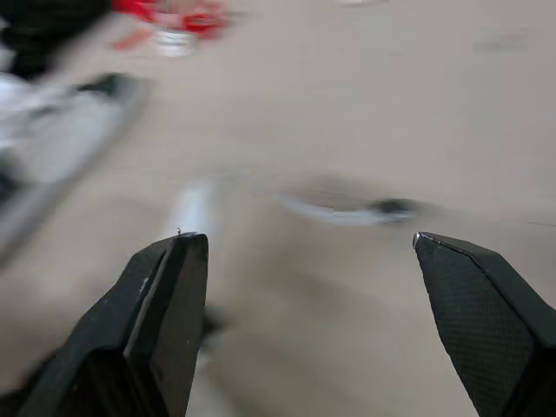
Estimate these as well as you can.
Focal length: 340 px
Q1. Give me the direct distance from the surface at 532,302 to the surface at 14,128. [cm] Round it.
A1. The distance is about 37 cm.

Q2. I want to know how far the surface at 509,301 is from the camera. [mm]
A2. The camera is 63 mm from the surface at 509,301.

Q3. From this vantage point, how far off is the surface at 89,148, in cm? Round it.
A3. The depth is 33 cm.

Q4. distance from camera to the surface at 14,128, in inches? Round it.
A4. I'd say 12 in.

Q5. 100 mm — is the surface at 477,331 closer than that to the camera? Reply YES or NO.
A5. YES

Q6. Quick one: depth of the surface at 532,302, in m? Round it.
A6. 0.06 m.

